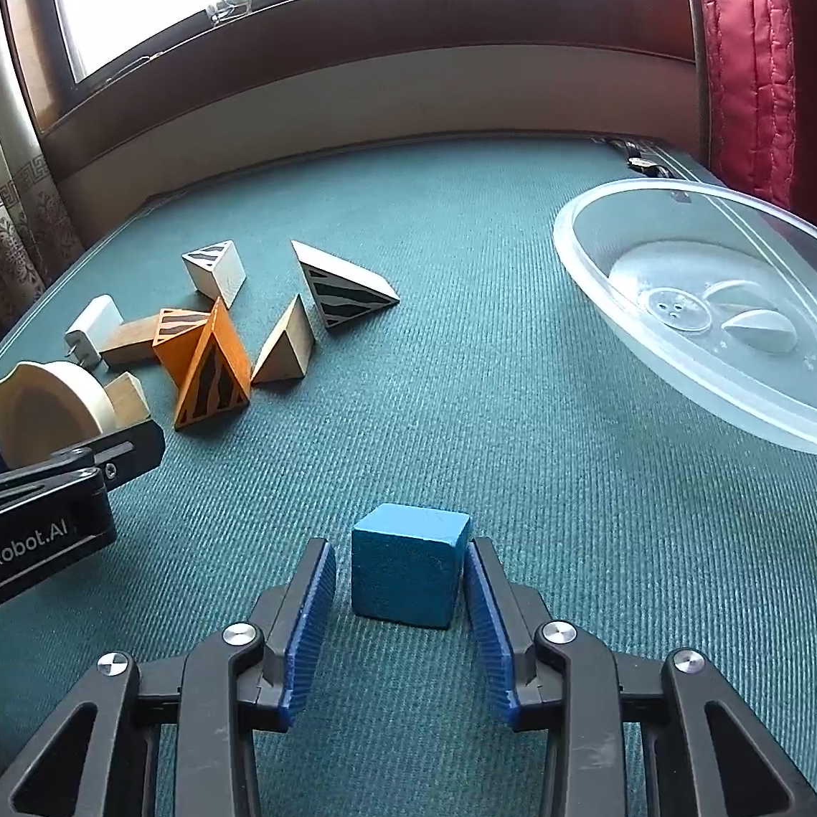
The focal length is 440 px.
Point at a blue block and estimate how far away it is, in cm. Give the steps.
Pixel: (406, 550)
Endpoints: (352, 558), (460, 572)
Apparent size = sqrt((460 - 352)**2 + (572 - 558)**2) = 109 px
Real size ~ 3.1 cm
Distance = focal length * real size / apparent size = 440 * 3.1 / 109 = 12.5 cm
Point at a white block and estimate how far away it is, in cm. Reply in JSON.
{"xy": [214, 268], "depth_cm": 23.5}
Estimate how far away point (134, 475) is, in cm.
13.7
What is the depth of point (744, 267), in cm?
21.0
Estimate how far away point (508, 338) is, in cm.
19.3
